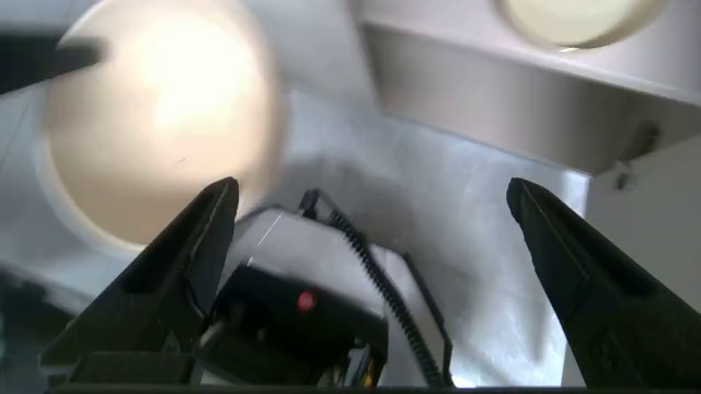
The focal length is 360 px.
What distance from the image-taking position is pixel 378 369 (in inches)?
20.71

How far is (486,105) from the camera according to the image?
2.155 ft

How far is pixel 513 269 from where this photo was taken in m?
0.731

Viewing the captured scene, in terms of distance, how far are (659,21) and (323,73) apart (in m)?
0.419

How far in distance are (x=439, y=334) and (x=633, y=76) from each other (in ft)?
1.297

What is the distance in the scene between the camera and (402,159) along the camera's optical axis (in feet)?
2.648

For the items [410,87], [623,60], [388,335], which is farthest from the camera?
[410,87]

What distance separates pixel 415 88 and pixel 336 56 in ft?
0.740

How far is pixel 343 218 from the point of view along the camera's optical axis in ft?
1.844

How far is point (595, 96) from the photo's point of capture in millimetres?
607

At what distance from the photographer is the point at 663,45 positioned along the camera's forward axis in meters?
0.339

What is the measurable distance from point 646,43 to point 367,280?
426 millimetres

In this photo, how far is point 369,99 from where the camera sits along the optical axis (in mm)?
622

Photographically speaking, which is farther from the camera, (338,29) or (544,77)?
(544,77)

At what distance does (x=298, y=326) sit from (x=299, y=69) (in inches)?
16.67

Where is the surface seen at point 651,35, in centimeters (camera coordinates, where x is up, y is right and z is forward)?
(15.3, 28.9, 34.1)

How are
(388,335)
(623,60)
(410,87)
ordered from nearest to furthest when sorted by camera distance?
(623,60) → (388,335) → (410,87)

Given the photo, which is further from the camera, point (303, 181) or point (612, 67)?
point (303, 181)

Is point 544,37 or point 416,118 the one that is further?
point 416,118

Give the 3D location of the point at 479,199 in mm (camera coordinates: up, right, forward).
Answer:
(-9, 277, 765)

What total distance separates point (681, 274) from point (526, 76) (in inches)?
15.74

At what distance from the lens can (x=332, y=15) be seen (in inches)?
15.76

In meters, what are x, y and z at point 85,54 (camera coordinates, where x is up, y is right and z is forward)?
(0.103, -0.192, 0.259)
